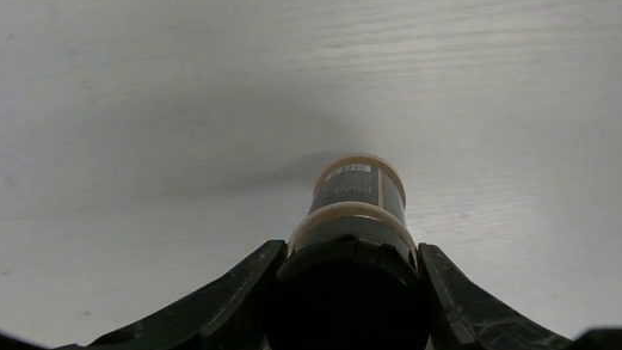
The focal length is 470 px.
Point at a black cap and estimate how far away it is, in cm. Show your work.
Pixel: (348, 318)
Opposite edges: (265, 316), (429, 316)
Size in pixels = 429 - 265 = 164 px
Real size: about 3.7 cm
Depth = focal length * real size / size in pixels = 470 * 3.7 / 164 = 10.6 cm
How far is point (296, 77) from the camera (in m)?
0.242
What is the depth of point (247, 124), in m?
0.246
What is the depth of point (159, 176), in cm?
24.9
